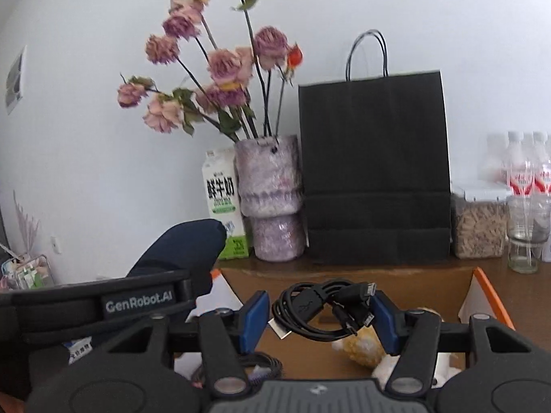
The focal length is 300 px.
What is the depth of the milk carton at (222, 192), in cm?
64.6
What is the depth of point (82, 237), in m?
0.955
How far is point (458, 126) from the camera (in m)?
0.532
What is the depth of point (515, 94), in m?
0.475
